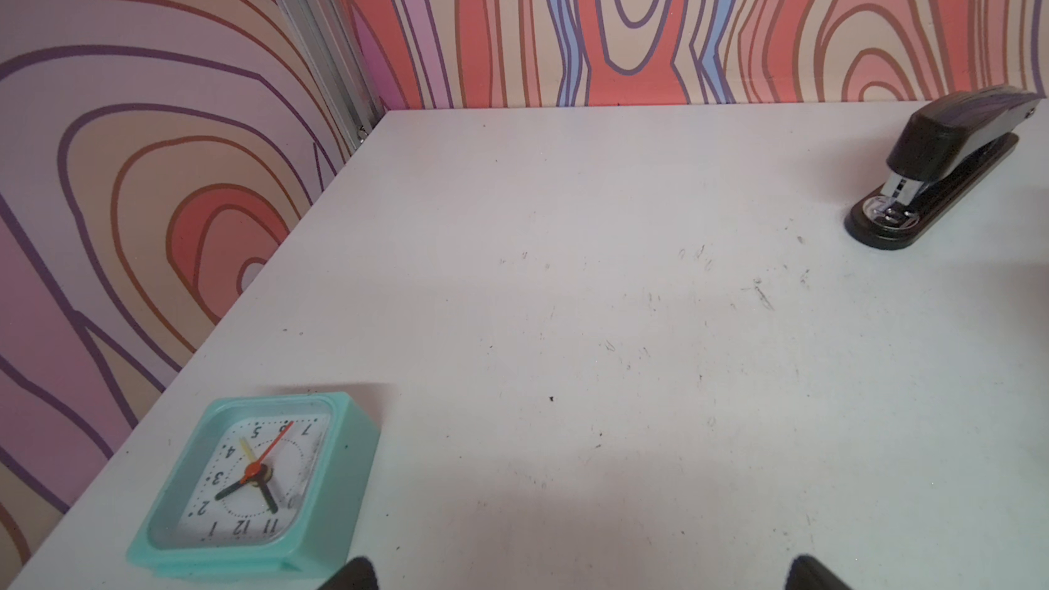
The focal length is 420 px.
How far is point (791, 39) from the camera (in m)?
0.35
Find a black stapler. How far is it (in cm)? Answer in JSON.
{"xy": [956, 140], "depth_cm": 19.7}
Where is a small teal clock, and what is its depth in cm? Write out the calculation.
Location: (257, 506)
Endpoints: (252, 398), (252, 574)
Span in the image = 574 - 398 = 176 px
Physical span: about 6.4 cm
Distance from the camera = focal length * physical span / span in the image = 420 * 6.4 / 176 = 15.3 cm
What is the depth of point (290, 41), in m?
0.36
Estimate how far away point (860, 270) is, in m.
0.23
